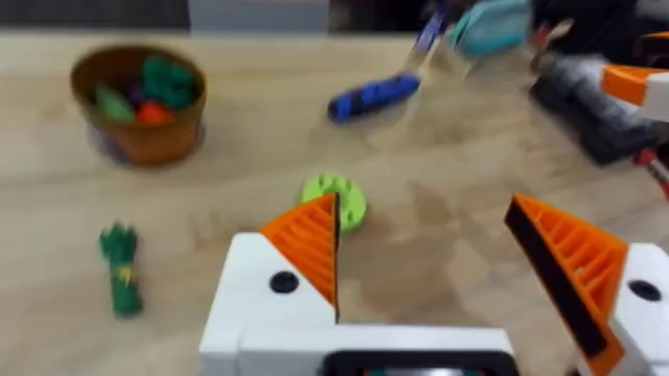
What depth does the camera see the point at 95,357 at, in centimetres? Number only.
35.1
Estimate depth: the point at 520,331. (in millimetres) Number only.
500
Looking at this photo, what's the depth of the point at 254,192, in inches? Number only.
19.7
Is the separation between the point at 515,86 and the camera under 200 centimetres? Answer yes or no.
Yes.
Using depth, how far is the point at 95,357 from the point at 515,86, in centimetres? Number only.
90.9
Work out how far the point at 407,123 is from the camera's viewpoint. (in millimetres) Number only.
676
